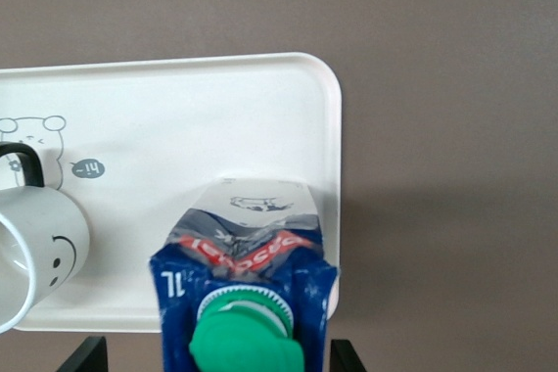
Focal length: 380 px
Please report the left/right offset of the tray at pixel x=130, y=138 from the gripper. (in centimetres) Around 8.2cm to the left.
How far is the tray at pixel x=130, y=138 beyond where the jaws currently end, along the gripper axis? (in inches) 6.1in or so.
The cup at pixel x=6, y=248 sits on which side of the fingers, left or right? It's left for the cup at pixel x=6, y=248.
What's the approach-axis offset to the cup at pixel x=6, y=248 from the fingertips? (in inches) 6.2in ahead.
